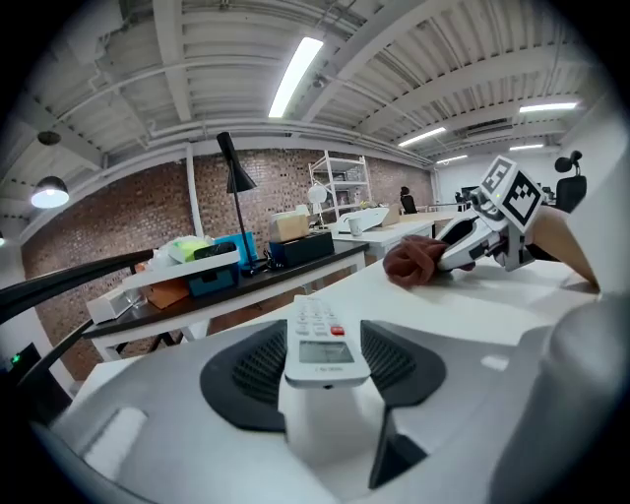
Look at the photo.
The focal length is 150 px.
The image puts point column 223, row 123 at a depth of 160 cm.
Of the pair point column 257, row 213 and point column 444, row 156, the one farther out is point column 444, row 156.
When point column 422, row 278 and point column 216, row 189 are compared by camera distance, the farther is point column 216, row 189.
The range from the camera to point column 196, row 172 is 187 cm.
